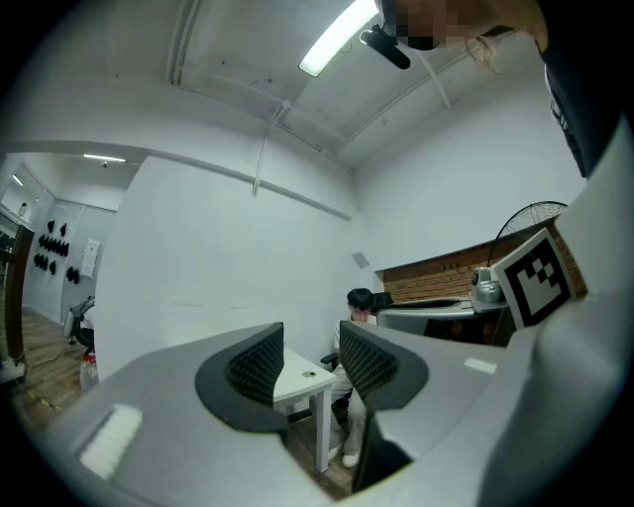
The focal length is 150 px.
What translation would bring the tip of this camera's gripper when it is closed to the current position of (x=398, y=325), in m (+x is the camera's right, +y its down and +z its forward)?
(0.072, 0.018, 0.012)

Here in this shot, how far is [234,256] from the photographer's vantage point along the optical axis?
1.03m

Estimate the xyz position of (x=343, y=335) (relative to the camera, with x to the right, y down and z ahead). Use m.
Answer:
(0.023, 0.068, 0.108)

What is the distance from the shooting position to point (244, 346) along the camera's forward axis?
0.07m

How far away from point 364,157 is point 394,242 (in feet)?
5.31

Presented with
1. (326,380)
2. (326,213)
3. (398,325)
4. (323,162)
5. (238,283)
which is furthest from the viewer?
(323,162)

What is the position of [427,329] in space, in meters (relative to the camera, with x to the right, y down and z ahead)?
(0.095, 0.066, 0.100)

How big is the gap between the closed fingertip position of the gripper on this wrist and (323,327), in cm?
136.0

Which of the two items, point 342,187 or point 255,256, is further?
point 342,187

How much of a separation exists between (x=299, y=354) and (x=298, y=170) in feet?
6.14

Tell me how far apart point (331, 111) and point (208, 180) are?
1.89 metres

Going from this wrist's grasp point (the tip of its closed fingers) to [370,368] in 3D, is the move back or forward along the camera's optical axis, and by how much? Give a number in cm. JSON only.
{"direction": "back", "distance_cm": 3.3}

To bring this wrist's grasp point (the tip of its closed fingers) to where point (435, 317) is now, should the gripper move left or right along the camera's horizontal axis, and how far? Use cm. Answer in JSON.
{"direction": "right", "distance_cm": 9.1}

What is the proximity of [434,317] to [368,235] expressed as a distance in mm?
1955

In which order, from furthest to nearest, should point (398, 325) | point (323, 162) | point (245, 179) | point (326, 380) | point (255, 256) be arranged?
1. point (323, 162)
2. point (245, 179)
3. point (255, 256)
4. point (326, 380)
5. point (398, 325)

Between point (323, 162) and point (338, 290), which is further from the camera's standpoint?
point (323, 162)

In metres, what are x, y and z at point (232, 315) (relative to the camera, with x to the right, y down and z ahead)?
(-0.559, 0.445, 0.901)

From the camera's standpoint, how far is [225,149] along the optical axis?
1.14 m

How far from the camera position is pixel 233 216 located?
1.10m

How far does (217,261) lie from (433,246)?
1.91m

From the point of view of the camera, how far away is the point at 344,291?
158.4cm

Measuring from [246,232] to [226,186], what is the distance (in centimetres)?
45.4

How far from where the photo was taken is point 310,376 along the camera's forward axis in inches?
22.20

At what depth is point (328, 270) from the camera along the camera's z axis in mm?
1533

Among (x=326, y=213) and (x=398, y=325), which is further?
(x=326, y=213)

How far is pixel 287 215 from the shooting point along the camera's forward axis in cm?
142.8

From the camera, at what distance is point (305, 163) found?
5.733 feet
